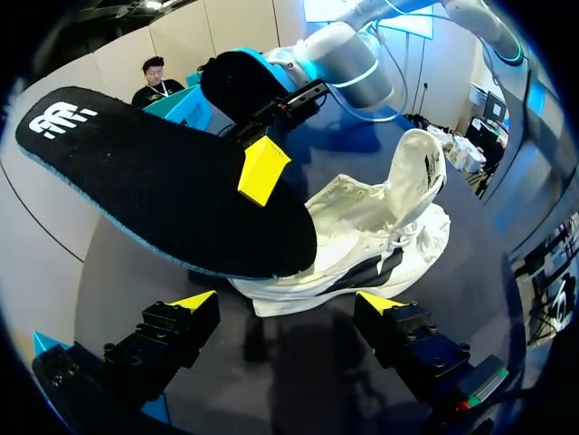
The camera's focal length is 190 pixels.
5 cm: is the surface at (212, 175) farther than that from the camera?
Yes.
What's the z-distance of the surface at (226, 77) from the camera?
13.3 cm.
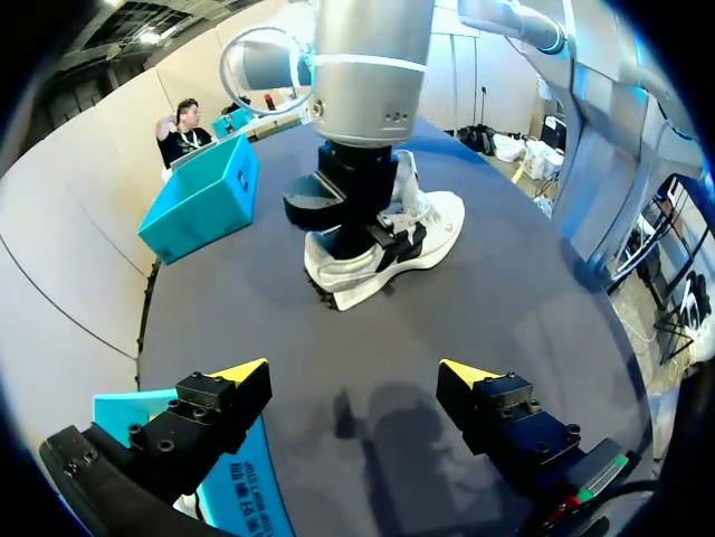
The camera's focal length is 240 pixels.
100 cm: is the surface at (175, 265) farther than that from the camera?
No.
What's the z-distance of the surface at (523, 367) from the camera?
24.7 cm.
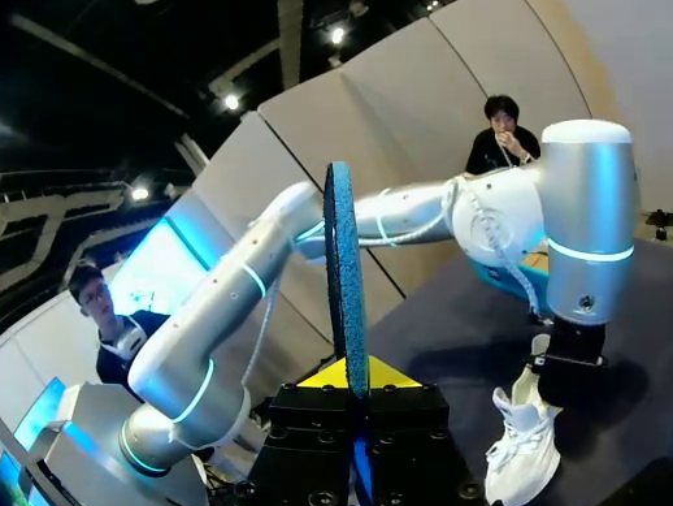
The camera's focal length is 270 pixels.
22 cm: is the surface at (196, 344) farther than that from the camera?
Yes.
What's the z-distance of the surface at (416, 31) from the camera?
144.7 cm.
